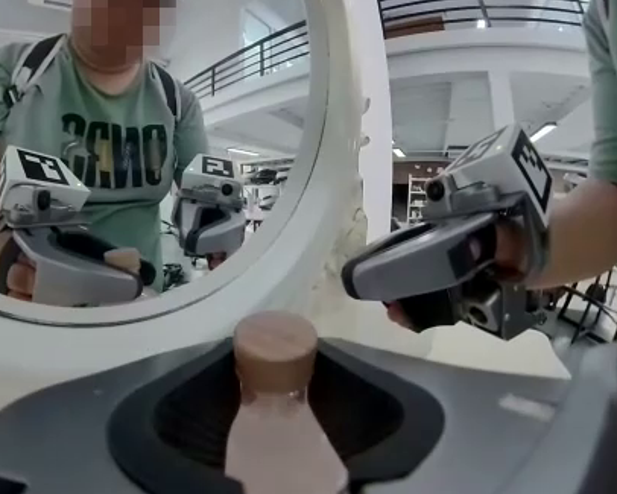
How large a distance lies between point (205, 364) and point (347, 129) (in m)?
0.308

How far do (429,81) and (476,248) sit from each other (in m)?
3.202

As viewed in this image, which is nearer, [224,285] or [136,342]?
[136,342]

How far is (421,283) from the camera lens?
13.7 centimetres

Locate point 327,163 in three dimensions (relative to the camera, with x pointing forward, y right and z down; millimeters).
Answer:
(279, 26, -105)

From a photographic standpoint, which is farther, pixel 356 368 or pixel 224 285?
pixel 224 285

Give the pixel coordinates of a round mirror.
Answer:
(345, 143)

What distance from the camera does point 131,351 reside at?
9.2cm

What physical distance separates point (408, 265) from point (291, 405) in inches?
3.89

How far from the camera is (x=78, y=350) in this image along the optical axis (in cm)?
7.6

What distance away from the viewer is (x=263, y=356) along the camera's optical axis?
0.081 meters

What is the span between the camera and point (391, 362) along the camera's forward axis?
0.076 m

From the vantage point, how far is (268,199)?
11.180 ft

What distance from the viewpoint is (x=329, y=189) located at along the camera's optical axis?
0.883 feet

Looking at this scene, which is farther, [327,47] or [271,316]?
[327,47]

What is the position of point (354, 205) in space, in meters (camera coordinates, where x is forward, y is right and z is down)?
(0.341, 0.070, -0.060)

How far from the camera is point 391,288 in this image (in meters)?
0.142

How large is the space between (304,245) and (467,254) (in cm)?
13.5
